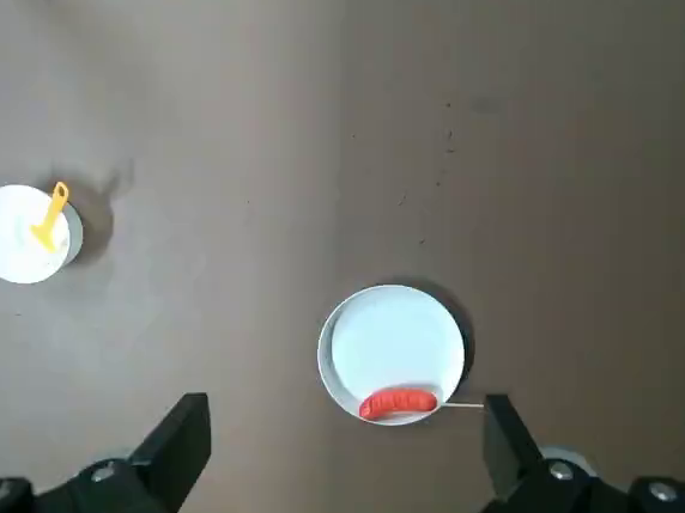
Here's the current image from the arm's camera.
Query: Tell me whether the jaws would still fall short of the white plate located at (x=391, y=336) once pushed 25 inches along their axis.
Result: no
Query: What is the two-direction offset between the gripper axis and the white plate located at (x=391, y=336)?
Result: Go 2.7 centimetres to the right and 12.3 centimetres down.
